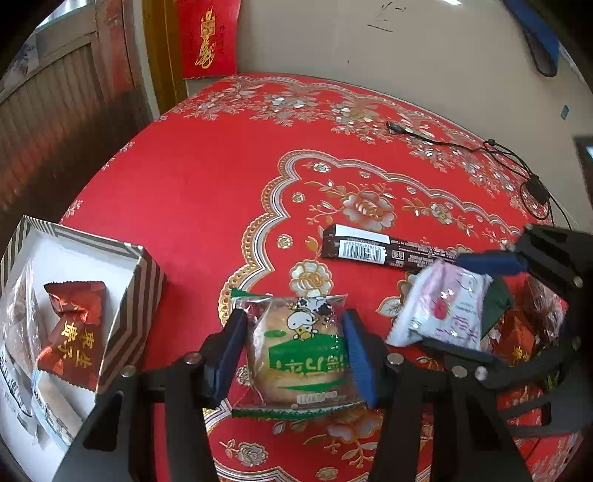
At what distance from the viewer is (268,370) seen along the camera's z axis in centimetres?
9.3

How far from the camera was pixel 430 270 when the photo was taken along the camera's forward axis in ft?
0.412

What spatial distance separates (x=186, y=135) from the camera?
22.5 cm

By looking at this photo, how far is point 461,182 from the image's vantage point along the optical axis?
226 millimetres

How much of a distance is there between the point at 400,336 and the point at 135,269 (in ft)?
0.492

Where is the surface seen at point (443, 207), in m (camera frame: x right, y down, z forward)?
(0.156, -0.049, 0.194)

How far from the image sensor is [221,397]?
6.7 cm

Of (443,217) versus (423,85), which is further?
(423,85)

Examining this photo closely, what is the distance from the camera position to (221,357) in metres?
0.077

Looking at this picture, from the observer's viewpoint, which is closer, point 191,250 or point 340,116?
point 191,250

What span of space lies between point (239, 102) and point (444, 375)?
0.375 meters

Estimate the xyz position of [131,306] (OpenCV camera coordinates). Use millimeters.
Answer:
(-83, 26, 93)

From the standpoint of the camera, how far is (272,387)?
0.089m

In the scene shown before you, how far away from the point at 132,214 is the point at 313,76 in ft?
1.526

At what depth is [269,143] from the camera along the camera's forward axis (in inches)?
8.56

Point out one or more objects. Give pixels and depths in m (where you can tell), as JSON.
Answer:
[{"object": "red candy", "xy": [72, 330]}, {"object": "striped box", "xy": [128, 297], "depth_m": 0.090}, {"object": "black cable", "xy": [493, 152]}, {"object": "red tablecloth", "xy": [208, 193], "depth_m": 0.176}, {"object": "dark chocolate bar", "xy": [386, 252], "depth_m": 0.147}, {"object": "green-labelled cake packet", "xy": [302, 352], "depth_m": 0.096}]

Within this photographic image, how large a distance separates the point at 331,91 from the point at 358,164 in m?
0.242

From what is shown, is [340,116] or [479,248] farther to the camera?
[340,116]
